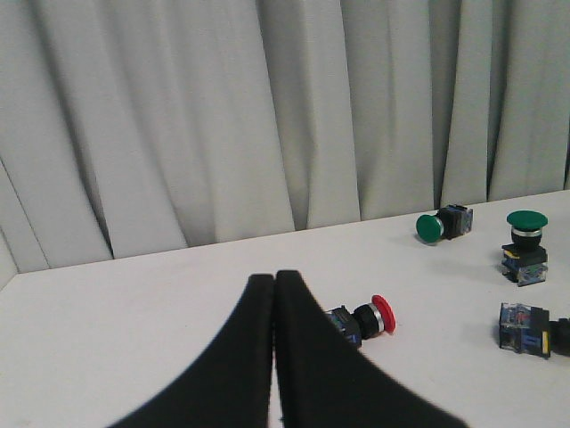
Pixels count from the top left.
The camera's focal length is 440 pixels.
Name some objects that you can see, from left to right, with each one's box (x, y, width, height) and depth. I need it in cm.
1. white curtain: [0, 0, 570, 272]; 58.4 cm
2. black bottle with green cap: [416, 204, 57, 39]; 57.9 cm
3. black bottle with green cap: [501, 210, 47, 76]; 46.8 cm

